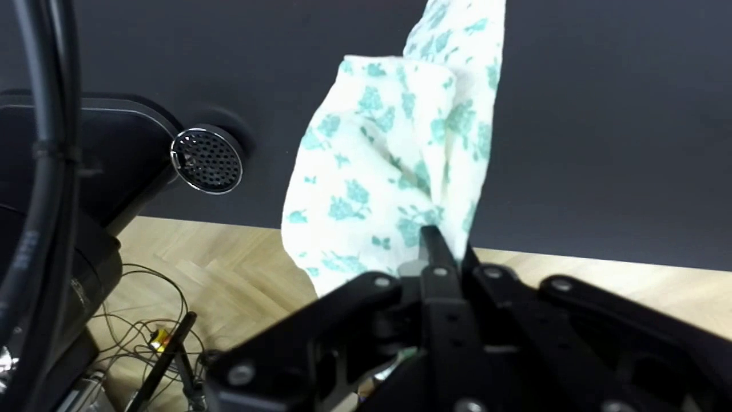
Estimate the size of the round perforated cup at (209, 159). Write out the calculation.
True size ≈ 9.2 cm
Opposite edges: (171, 159), (242, 159)
Apparent size = 242 - 171 = 71 px
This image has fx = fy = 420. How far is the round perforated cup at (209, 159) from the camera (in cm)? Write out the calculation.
Distance = focal length · true size / apparent size = 420 · 9.2 / 71 = 54.4 cm
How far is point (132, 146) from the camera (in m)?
0.489
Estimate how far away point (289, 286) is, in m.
1.744
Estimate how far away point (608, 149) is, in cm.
48.3
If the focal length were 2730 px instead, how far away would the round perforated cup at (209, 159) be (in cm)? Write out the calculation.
Distance = focal length · true size / apparent size = 2730 · 9.2 / 71 = 353.7 cm
